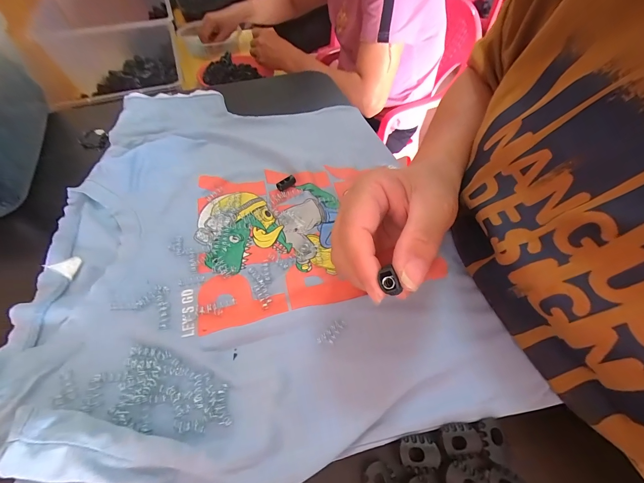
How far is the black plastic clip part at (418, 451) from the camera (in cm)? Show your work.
Opposite edges: (399, 453), (440, 453)
True size: about 2.2 cm
Size in pixels = 440 - 399 = 41 px
Focal length: about 290 px
Distance = focal length * true size / size in pixels = 290 * 2.2 / 41 = 15.6 cm
